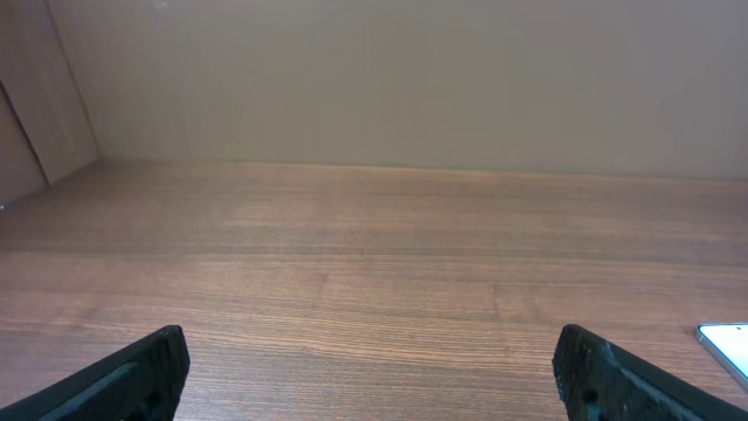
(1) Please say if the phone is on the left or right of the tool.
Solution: Should be right.
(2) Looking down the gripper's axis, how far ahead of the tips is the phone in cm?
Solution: That'd be 15.9 centimetres.
